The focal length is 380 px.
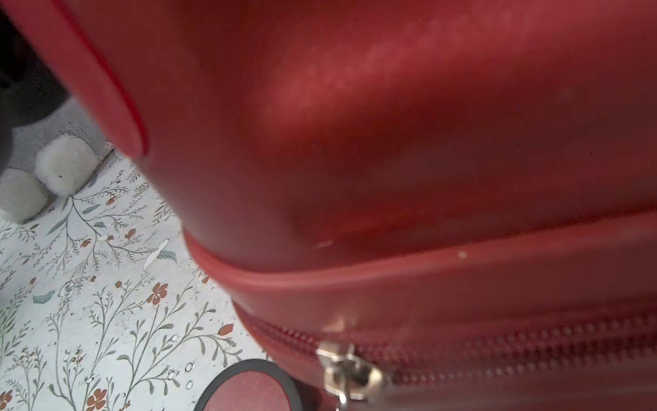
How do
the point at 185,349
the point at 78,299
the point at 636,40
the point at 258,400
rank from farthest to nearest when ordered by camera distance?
the point at 78,299 > the point at 185,349 > the point at 258,400 > the point at 636,40

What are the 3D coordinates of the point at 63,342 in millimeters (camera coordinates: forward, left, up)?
(301, 211, -104)

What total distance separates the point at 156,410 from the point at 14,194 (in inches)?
14.06

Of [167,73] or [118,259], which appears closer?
[167,73]

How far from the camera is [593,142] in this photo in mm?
47

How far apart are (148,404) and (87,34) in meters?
0.243

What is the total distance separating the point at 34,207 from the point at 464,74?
557mm

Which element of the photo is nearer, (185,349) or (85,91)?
(85,91)

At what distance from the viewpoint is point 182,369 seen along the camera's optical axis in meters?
0.241

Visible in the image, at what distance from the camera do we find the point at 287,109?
0.170 feet

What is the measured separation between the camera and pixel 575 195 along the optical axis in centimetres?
5.1

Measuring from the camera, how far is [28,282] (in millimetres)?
379

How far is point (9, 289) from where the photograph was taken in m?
0.384

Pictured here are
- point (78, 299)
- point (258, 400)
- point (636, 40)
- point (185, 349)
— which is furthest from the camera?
point (78, 299)

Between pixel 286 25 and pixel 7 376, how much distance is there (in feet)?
1.257

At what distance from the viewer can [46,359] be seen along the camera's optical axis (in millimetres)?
295

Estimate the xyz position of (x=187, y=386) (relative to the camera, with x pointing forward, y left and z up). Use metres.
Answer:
(0.232, 0.089, -0.107)

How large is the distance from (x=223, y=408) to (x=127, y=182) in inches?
13.93

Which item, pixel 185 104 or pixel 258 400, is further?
pixel 258 400

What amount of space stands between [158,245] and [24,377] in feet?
0.437

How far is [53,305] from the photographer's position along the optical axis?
33.9 cm

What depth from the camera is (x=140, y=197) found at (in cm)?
41.2

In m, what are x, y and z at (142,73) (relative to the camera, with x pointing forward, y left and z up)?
(0.053, 0.025, 0.016)
